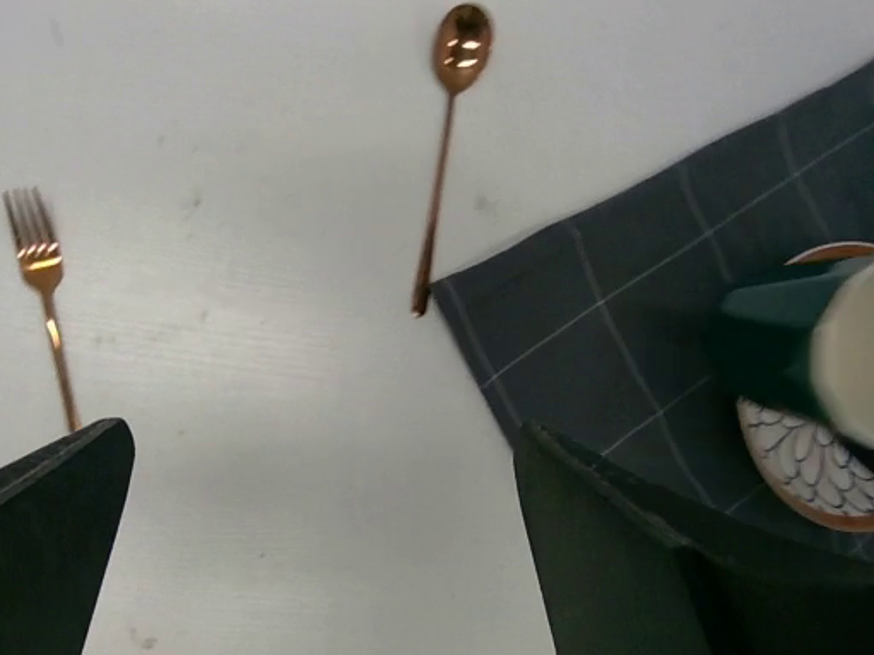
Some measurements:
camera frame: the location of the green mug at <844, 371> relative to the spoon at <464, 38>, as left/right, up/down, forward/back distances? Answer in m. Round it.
0.15 right, 0.22 down and 0.14 back
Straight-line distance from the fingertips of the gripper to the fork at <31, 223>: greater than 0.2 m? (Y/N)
Y.
